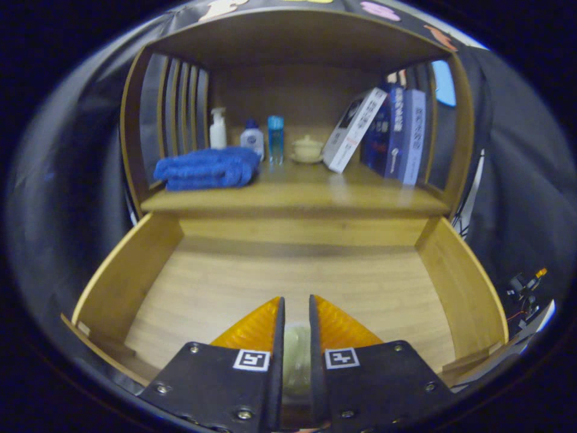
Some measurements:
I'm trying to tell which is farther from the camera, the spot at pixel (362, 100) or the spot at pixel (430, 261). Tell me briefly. The spot at pixel (362, 100) lies farther out.
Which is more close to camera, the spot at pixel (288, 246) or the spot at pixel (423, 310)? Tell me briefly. Looks like the spot at pixel (423, 310).
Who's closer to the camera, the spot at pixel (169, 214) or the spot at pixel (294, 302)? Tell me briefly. Pretty sure it's the spot at pixel (294, 302).
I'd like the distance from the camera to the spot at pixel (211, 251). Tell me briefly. The depth is 0.351 m.
